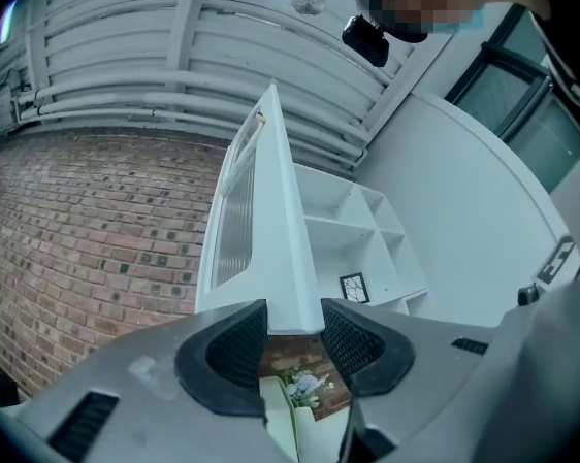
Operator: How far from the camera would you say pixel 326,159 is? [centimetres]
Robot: 152.8 cm.
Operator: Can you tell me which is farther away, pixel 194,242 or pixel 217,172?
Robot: Pixel 217,172.
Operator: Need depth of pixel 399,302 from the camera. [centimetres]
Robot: 52.0 cm.
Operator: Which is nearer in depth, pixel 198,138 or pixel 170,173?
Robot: Pixel 170,173.
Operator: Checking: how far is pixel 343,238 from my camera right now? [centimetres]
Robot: 70.8 cm.
